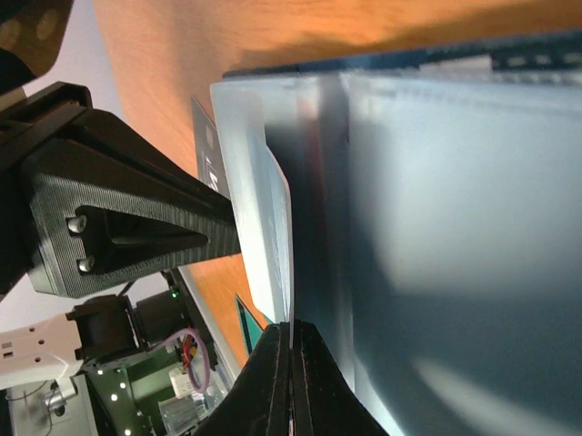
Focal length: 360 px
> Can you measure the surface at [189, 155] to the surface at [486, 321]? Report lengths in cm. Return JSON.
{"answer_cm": 21.6}
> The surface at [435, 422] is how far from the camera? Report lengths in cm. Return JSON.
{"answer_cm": 8.6}
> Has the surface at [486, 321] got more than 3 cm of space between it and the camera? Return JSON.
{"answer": true}
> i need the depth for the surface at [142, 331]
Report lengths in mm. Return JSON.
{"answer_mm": 453}
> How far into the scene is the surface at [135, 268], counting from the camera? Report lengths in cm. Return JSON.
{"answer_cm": 14.9}
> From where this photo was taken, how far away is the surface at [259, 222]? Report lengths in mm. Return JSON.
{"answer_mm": 129}
